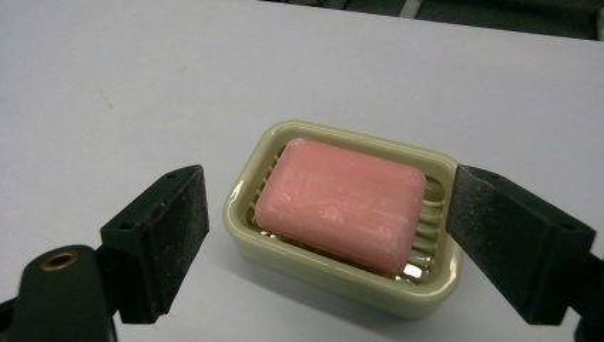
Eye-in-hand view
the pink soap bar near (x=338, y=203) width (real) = 5.2 cm
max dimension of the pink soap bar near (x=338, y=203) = 7.3 cm
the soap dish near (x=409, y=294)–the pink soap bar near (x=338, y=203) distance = 5.1 cm
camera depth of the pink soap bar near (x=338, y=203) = 14.7 cm
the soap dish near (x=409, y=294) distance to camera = 13.6 cm
